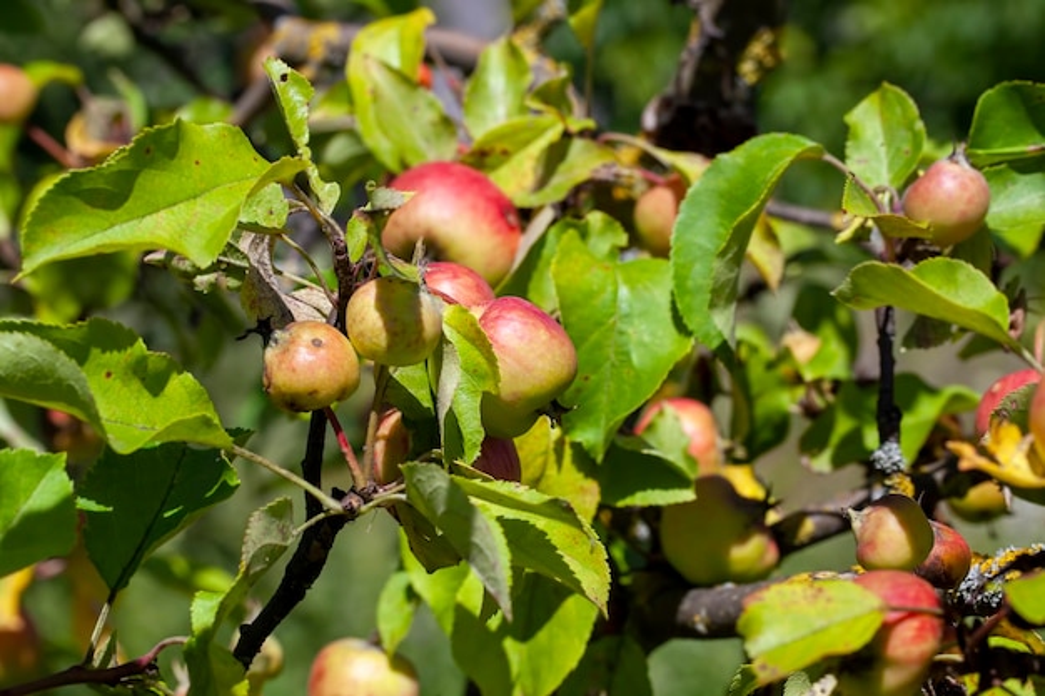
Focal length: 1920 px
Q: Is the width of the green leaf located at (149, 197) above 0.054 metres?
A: no
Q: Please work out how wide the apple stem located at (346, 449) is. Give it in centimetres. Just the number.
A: 0.3
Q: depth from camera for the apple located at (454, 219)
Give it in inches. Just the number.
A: 27.5
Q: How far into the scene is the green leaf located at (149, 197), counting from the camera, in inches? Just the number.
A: 22.1
